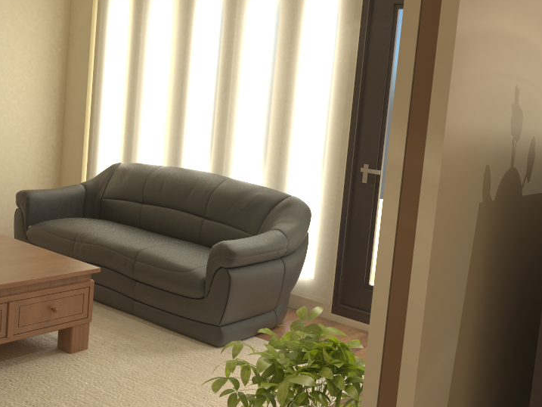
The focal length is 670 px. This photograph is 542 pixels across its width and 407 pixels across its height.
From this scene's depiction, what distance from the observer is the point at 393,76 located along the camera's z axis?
446cm

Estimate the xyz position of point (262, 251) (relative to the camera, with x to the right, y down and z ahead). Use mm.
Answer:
(-50, 296, 4184)

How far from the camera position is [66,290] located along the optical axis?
376 centimetres

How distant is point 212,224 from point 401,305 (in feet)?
12.1

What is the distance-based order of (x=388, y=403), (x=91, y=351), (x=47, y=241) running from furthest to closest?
(x=47, y=241) > (x=91, y=351) > (x=388, y=403)

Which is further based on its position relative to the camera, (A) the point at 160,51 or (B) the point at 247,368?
(A) the point at 160,51

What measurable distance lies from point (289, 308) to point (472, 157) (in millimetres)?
3852

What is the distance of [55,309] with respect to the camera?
3681mm

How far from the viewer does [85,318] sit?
3.89 metres

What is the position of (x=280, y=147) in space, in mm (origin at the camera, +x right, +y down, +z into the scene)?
(69, -422, 5013)

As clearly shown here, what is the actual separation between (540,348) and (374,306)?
36 cm

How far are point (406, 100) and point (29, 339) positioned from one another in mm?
3402

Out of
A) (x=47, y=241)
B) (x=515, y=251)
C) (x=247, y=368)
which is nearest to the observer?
(x=515, y=251)

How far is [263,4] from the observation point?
5032 mm

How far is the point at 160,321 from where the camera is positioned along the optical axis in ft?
14.4

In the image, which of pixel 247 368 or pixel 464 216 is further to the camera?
pixel 247 368

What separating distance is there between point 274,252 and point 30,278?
4.78 ft

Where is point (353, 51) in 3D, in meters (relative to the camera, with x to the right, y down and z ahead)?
(0.57, -1.05, 4.56)

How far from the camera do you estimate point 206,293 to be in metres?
4.14

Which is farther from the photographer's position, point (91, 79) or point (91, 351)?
point (91, 79)

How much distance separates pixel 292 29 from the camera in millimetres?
4879

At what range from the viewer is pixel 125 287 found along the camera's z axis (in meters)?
4.60

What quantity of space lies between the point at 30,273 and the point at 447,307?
286cm
